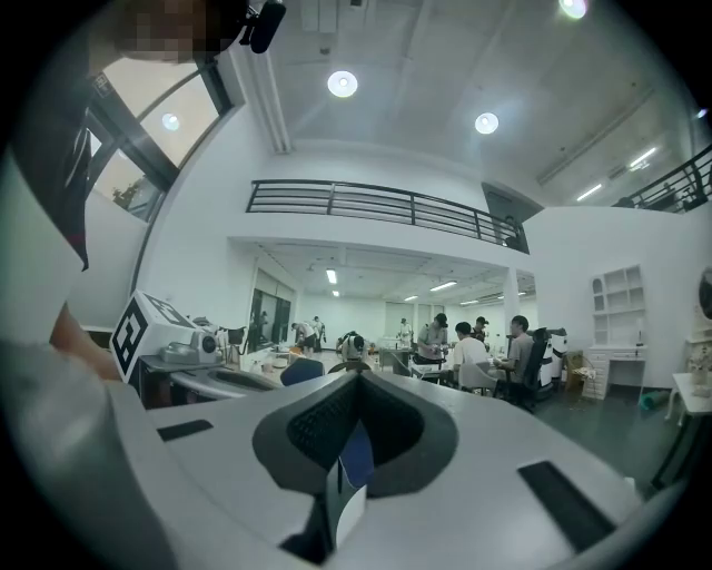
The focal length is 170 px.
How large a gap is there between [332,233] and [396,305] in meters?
5.273

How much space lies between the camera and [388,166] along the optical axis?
3.507 metres

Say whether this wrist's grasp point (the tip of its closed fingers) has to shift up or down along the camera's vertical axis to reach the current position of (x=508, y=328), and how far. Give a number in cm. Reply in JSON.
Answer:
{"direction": "down", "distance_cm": 75.7}

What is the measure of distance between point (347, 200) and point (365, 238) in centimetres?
98.2

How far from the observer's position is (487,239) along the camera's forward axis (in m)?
3.360

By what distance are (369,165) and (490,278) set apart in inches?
173.43

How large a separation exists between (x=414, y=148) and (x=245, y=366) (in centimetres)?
675.3

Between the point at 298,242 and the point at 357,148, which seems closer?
the point at 298,242

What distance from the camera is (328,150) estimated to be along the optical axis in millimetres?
3461

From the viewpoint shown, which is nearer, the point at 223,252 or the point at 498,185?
the point at 223,252

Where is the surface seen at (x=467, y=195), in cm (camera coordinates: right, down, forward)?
(282.7, -245.0, 361.5)

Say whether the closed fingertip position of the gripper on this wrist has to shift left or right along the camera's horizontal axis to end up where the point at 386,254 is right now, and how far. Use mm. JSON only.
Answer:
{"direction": "right", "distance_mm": 615}

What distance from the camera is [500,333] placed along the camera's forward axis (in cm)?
640.6

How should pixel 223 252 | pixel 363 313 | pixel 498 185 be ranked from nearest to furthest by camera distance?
1. pixel 223 252
2. pixel 498 185
3. pixel 363 313

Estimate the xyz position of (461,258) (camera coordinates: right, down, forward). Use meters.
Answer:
(1.902, -0.570, 2.846)

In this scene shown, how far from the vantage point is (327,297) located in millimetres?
6963

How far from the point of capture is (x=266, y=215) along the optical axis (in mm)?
2657

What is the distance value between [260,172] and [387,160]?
304.6 cm

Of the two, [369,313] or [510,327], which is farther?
[369,313]

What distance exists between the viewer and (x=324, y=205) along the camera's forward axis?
297.9cm

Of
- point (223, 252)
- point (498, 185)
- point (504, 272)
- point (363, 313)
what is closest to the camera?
point (223, 252)

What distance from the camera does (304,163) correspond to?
3.308 metres

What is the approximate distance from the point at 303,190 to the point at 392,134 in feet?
8.613

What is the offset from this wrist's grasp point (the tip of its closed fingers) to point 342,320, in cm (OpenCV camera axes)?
(-70.0, 121.9, 676.3)

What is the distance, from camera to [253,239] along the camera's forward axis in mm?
2679

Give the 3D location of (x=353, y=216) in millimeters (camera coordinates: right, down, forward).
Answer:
(-113, -1370, 3019)

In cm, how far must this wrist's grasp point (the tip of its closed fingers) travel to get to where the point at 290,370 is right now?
163.0
